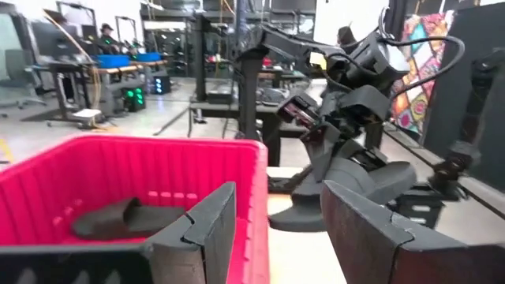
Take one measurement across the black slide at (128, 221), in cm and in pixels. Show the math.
Real span ≈ 8.2 cm
Edges: (127, 199), (130, 238)
Apparent span = √((130 - 127)² + (238 - 199)²) = 39 px
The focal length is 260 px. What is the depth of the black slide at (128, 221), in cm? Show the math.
Depth = focal length · real span / apparent span = 260 · 8.2 / 39 = 54.7 cm
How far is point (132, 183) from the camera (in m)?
0.592
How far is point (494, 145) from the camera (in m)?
2.404
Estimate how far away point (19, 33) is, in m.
4.368
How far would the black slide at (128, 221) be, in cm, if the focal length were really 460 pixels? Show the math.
Depth = focal length · real span / apparent span = 460 · 8.2 / 39 = 96.7 cm
